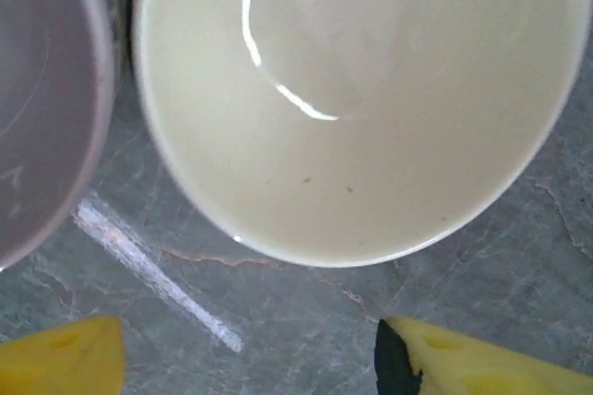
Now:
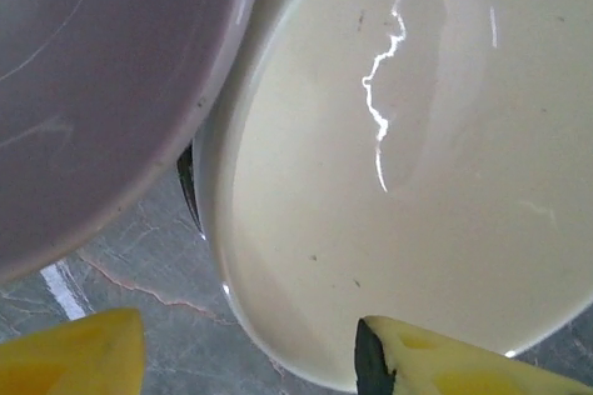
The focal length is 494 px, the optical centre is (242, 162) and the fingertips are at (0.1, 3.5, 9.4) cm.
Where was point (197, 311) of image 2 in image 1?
[260, 265]
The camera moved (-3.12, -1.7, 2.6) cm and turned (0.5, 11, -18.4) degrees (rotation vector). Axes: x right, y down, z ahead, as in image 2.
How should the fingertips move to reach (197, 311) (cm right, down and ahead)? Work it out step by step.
Match in image 1: (260, 265)
Lens distortion: small
With the camera's turn undone = (260, 265) rotated by (-0.5, -11, 18.4) degrees = (131, 256)
Disparity in x = 131 − 197 = -66 px
Pixels from centre = 131 − 242 = -111 px
Depth = (focal length × move right − pixels from centre × move ahead) ÷ disparity = (494 × (-3.12) − (-111) × 2.6) ÷ (-66) = (-1541.28 − (-288.6)) ÷ (-66) = -1252.68 ÷ (-66) = 19.0 cm
Right of the camera = (x − centre x) × depth ÷ focal length = (197 − 242) × 19.0 ÷ 494 = -1.7 cm
Down from the camera = (y − centre y) × depth ÷ focal length = (311 − 162) × 19.0 ÷ 494 = 5.7 cm
From the fingertips = (right, down, depth) − fingertips = (-1.7, 5.7, 19.0) − (0.1, 3.5, 9.4) = (-1.8, 2.2, 9.6) cm
Between the fingers? no
